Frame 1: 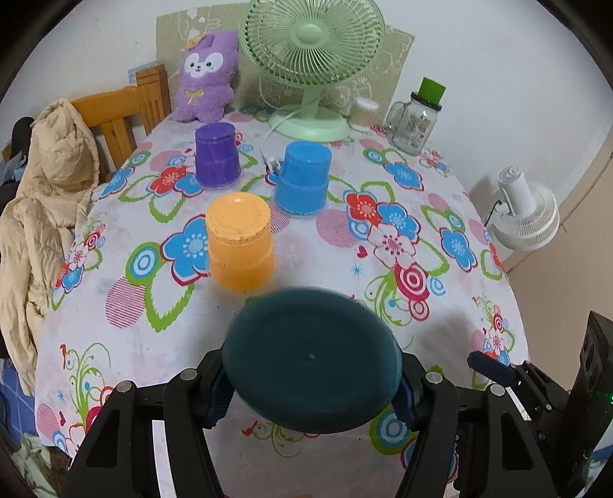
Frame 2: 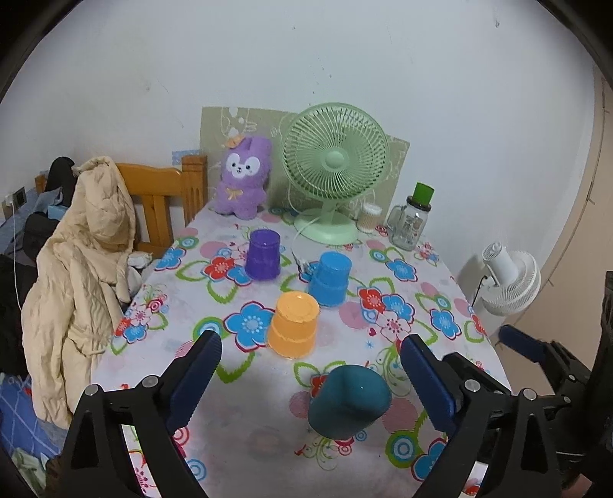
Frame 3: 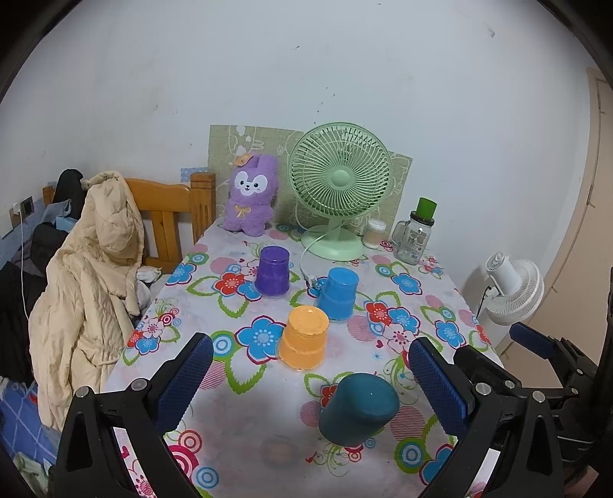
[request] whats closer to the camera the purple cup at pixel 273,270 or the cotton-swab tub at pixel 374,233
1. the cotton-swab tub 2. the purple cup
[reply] 2.
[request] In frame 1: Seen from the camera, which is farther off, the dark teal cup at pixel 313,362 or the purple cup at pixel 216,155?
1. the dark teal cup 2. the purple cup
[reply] 2.
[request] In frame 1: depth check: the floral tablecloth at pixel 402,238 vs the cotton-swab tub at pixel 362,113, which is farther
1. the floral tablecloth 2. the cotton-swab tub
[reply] 2.
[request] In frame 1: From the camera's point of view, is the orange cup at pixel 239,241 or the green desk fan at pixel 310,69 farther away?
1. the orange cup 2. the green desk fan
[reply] 2.
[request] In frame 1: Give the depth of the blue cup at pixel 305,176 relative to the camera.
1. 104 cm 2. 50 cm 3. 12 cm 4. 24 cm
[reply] 4.
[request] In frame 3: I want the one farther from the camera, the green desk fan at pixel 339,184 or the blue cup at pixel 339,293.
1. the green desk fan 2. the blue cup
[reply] 1.
